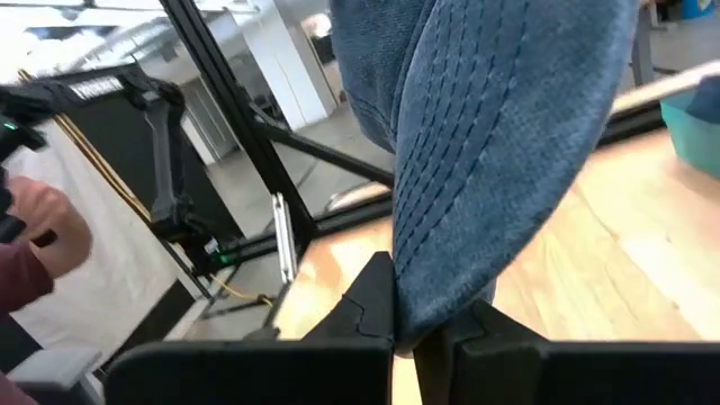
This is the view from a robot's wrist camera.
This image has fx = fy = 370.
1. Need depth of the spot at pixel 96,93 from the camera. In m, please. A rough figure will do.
0.56 m
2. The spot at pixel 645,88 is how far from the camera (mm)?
614 mm
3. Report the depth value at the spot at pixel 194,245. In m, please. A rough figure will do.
0.72 m
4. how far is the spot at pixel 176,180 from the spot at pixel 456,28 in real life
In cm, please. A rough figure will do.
72 cm
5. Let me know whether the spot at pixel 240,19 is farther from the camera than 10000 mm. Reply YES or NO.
NO
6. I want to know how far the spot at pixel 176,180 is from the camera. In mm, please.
690 mm
